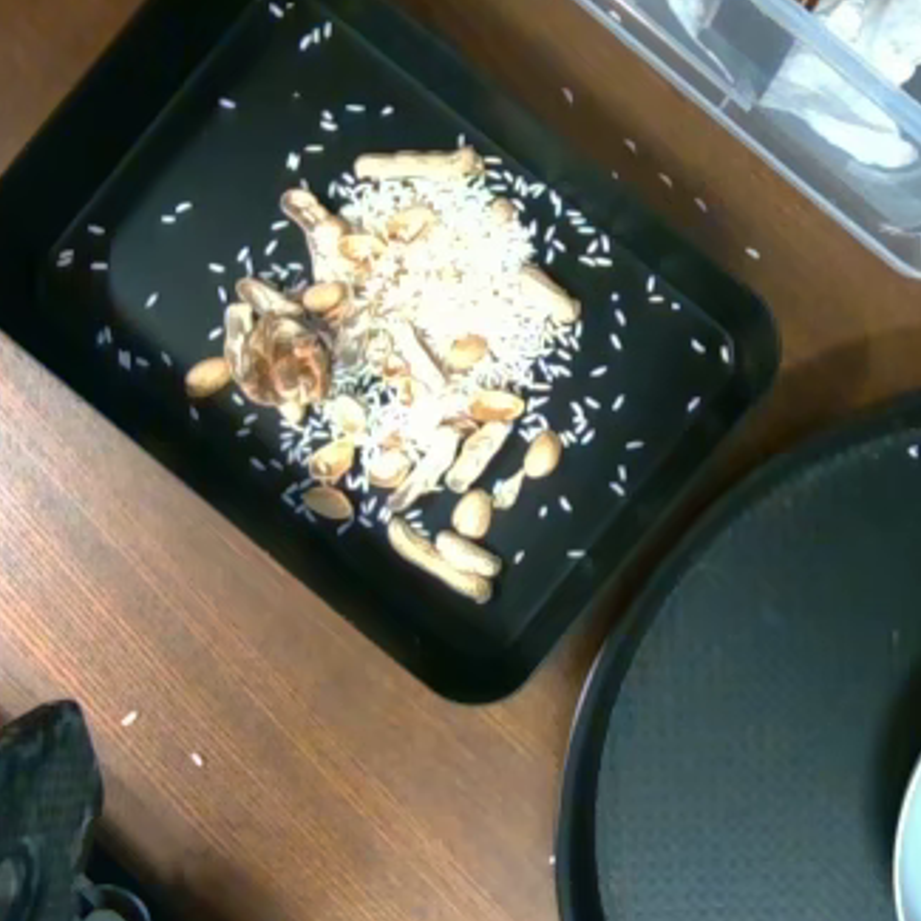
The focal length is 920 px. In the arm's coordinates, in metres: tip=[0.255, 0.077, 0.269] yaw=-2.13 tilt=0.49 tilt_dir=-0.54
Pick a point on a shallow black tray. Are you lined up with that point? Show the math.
Shallow black tray: at (97, 273)
Spot straight below the gripper: (557, 530)
Offset right in the picture ≈ -0.191 m
Offset up in the picture ≈ 0.104 m
Picture right, in the arm's axes = (cos(yaw), sin(yaw)) = (cos(-2.13), sin(-2.13)) = (-0.531, -0.848)
Picture up, in the arm's axes = (-sin(yaw), cos(yaw)) = (0.848, -0.531)
Move = offset right × picture right + offset up × picture up = -0.191 × (-0.531, -0.848) + 0.104 × (0.848, -0.531) = (0.190, 0.107) m
Target = tip + move = (0.255, 0.077) + (0.190, 0.107) = (0.445, 0.184) m
Length of the move = √(0.190² + 0.107²) = 0.218 m
Lined up (within 0.02 m)? 0.218 ≥ 0.02, so no
